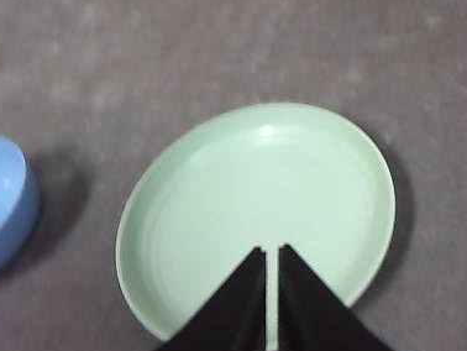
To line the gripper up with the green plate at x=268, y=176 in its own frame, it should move 0.1cm to the left and 11.7cm down.
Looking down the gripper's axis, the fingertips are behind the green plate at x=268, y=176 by 28.6cm.
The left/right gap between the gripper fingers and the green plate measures 0.1cm to the left.
